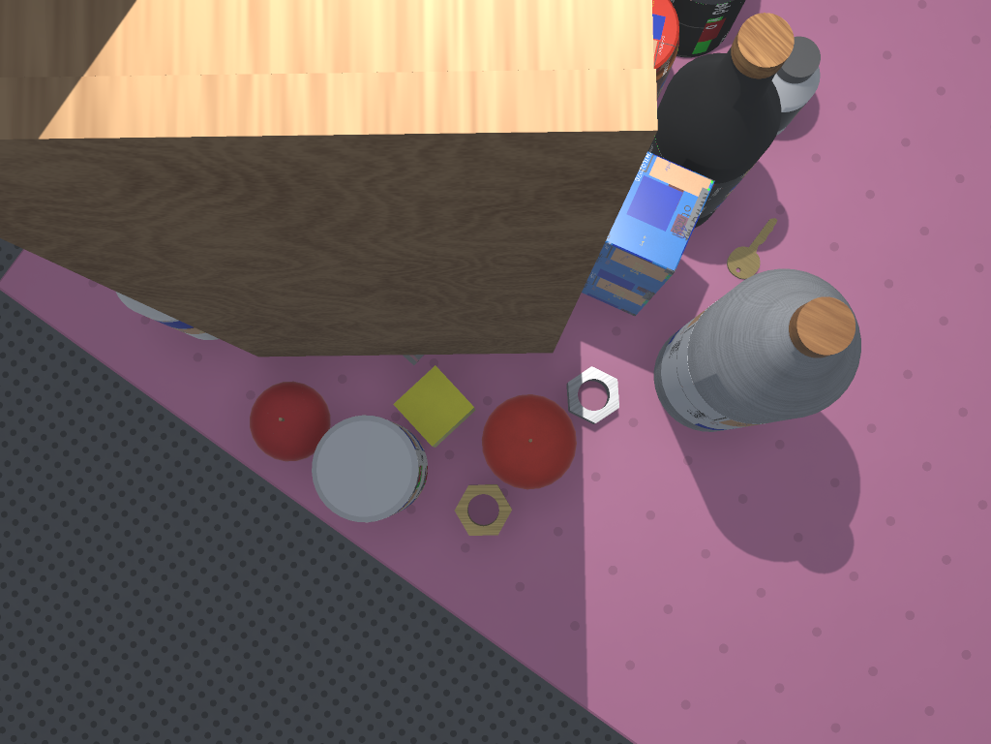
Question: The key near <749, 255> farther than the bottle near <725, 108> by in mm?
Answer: 227

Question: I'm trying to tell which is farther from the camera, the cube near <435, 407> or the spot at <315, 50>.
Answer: cube near <435, 407>

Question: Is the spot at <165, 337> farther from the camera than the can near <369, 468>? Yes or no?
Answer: Yes.

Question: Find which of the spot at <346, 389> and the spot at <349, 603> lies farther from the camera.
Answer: spot at <349, 603>

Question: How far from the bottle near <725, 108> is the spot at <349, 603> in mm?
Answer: 1153

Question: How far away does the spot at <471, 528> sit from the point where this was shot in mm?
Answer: 834

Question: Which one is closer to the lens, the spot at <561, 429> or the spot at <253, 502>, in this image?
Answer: spot at <561, 429>

